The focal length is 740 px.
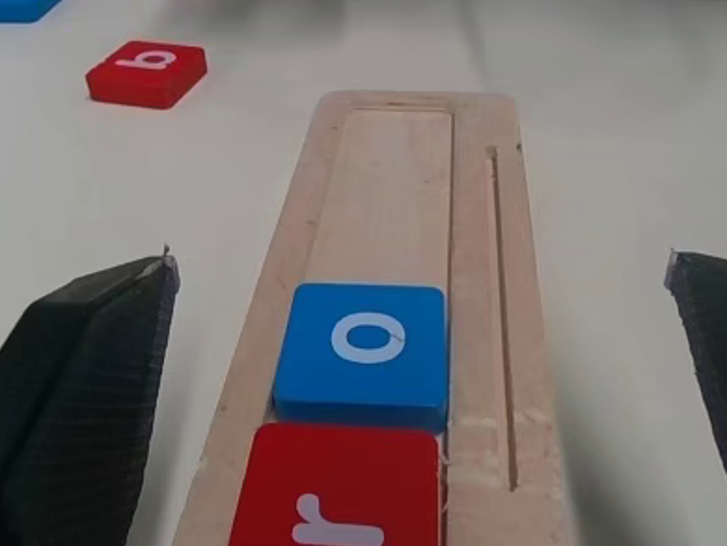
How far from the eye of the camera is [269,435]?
123 millimetres

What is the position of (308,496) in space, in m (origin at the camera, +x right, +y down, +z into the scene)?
(-0.008, 0.034, 0.115)

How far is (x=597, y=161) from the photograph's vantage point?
0.673 ft

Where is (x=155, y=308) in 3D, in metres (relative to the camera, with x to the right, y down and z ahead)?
(-0.028, 0.004, 0.098)

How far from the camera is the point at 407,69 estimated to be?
25.1 cm

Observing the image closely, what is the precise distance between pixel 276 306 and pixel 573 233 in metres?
0.08

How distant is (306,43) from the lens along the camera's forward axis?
27.0cm

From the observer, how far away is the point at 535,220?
0.18m

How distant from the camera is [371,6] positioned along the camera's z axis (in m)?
0.29

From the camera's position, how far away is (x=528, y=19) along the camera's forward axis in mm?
281

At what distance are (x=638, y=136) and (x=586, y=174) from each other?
0.03 m

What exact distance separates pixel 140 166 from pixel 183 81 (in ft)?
0.15

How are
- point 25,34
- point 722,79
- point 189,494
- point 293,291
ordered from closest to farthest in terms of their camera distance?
point 189,494, point 293,291, point 722,79, point 25,34

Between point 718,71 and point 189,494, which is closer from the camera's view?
point 189,494

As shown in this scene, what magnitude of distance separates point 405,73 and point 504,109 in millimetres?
47

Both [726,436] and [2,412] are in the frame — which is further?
[726,436]

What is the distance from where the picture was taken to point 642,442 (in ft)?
0.44

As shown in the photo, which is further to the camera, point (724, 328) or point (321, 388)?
point (321, 388)

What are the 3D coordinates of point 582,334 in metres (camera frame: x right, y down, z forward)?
(0.046, 0.013, 0.155)

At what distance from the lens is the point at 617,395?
14.3cm

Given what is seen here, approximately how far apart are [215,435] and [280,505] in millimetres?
22

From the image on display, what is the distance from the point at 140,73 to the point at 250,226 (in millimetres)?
87

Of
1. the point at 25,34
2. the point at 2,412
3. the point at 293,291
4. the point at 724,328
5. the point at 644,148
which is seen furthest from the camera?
the point at 25,34
